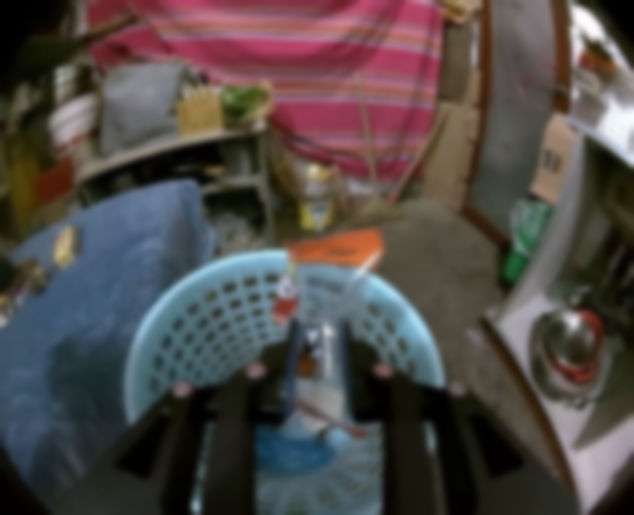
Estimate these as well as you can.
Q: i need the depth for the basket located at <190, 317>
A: 217 millimeters.
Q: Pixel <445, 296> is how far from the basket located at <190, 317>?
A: 912 millimeters.
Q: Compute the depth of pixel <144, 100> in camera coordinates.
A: 540 millimeters.
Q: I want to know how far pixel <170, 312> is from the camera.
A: 194 millimeters.
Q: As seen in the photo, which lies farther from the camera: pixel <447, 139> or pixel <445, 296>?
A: Pixel <447, 139>.
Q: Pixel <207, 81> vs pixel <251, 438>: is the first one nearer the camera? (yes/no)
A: No.
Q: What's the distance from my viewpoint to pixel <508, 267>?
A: 731 millimeters.
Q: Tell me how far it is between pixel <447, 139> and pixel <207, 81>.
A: 1359 millimeters.
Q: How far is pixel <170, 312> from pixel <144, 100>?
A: 828 millimeters.
